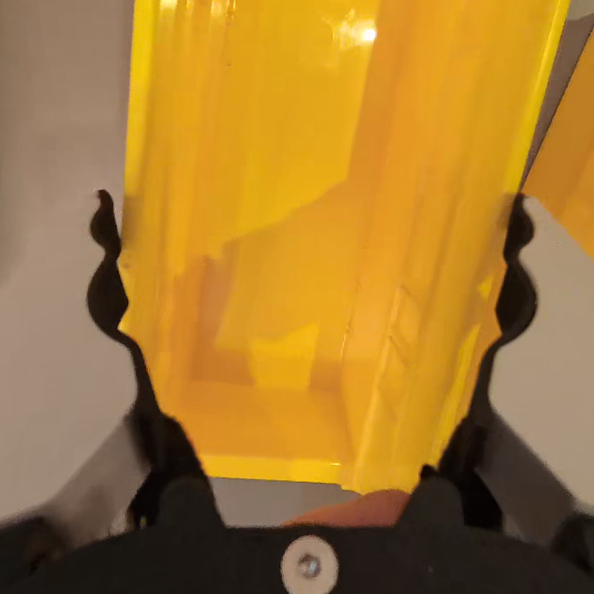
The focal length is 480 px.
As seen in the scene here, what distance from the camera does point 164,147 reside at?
133 millimetres

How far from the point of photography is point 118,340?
87mm

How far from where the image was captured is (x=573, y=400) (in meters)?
0.072

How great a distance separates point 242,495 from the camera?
0.378 meters

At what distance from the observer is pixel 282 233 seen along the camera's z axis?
24.0 cm

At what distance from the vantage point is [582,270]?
94 millimetres

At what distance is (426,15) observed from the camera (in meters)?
0.181

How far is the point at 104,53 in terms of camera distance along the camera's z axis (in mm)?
231

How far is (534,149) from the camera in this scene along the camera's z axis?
263 mm
